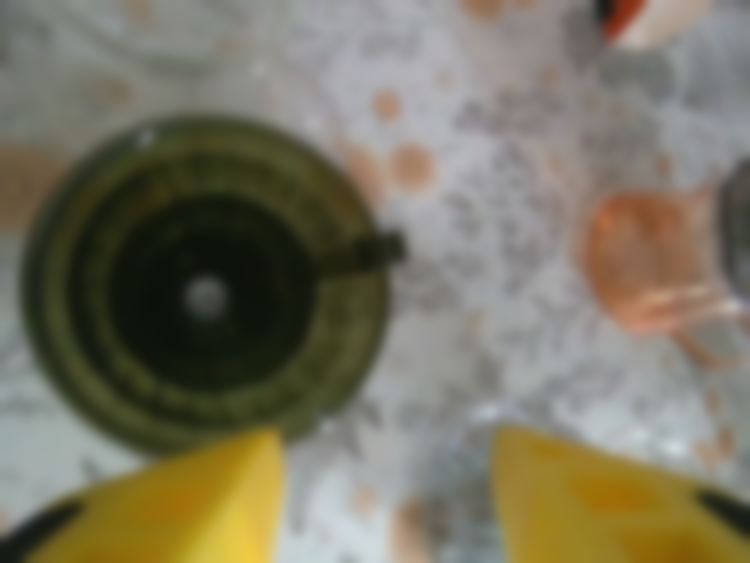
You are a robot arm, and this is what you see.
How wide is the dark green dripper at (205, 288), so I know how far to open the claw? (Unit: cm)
10.4
